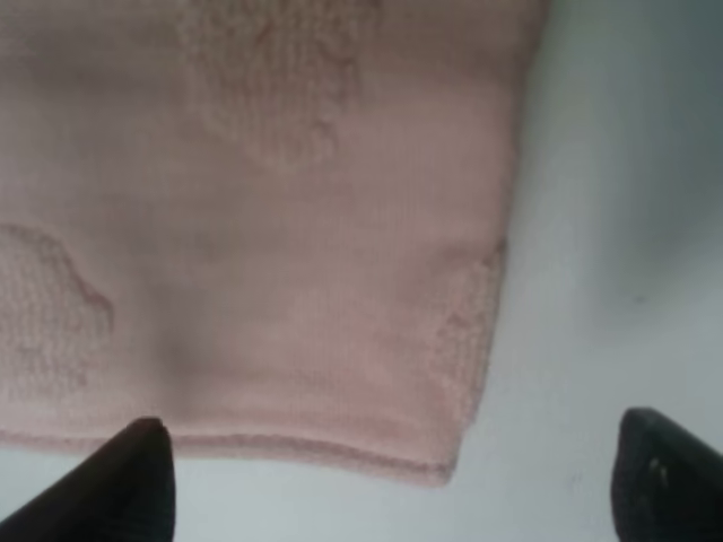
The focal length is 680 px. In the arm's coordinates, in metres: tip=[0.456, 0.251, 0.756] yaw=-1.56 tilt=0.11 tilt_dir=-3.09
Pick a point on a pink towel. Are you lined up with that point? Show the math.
Pink towel: at (254, 191)
Where the gripper would land: (382, 365)
Gap right in the image ≈ -0.024 m
Gap up in the image ≈ 0.038 m
Image right, in the arm's axes = (cos(yaw), sin(yaw)) = (cos(-1.56), sin(-1.56)) = (0.011, -1.000)
Image up, in the arm's axes = (-sin(yaw), cos(yaw)) = (1.000, 0.011)
Move = gap right · image right + gap up · image up = -0.024 · (0.011, -1.000) + 0.038 · (1.000, 0.011) = (0.038, 0.024) m
Target = tip + move = (0.456, 0.251) + (0.038, 0.024) = (0.494, 0.275) m
Length of the move = √(0.038² + 0.024²) = 0.045 m
Lined up (within 0.02 m)? 0.045 ≥ 0.02, so no
